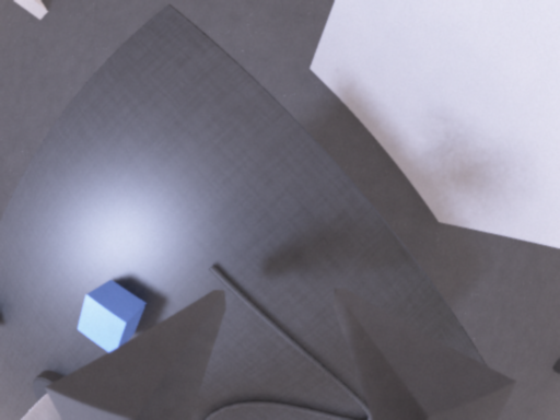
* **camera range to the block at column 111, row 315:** 156mm
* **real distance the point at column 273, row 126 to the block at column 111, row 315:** 182mm
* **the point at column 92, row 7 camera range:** 708mm
